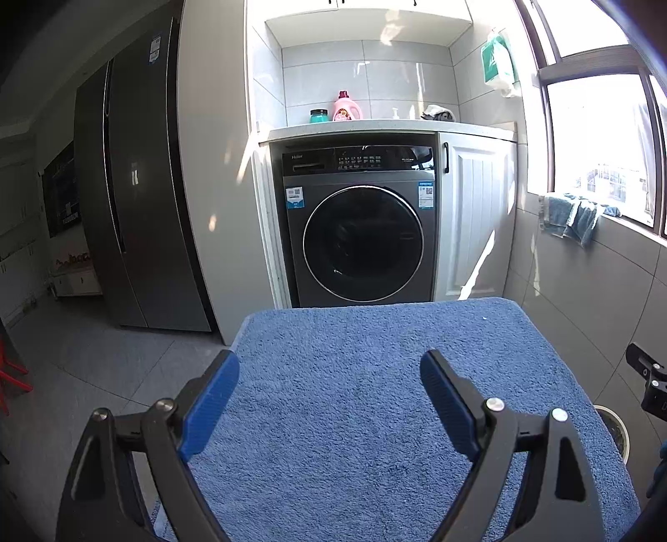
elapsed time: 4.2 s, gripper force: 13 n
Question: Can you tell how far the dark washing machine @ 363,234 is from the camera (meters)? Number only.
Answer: 0.962

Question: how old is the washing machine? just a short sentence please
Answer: i can't tell the washing machine's age from a photo.

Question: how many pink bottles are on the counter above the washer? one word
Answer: one

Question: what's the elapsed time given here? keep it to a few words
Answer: 4.2 s

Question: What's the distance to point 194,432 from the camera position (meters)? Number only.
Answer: 0.064

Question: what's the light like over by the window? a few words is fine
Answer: very bright, washed-out daylight

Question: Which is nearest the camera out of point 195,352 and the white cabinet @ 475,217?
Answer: white cabinet @ 475,217

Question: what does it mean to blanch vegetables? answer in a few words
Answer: boil briefly, then chill in ice water

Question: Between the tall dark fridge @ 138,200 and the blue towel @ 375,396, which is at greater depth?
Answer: tall dark fridge

